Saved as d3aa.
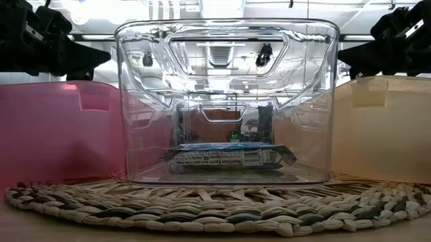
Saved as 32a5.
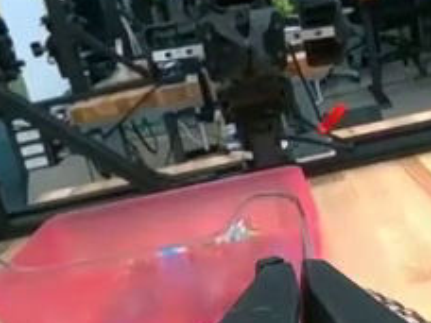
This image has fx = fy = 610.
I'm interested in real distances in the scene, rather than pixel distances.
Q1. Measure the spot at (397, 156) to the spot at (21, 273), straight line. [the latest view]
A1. 484 millimetres

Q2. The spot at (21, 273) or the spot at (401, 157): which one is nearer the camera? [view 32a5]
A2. the spot at (21, 273)

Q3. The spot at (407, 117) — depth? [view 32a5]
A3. 887 millimetres

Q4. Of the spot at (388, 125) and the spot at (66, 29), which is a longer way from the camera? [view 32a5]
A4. the spot at (66, 29)

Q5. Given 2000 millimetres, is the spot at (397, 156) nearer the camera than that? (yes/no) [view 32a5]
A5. yes

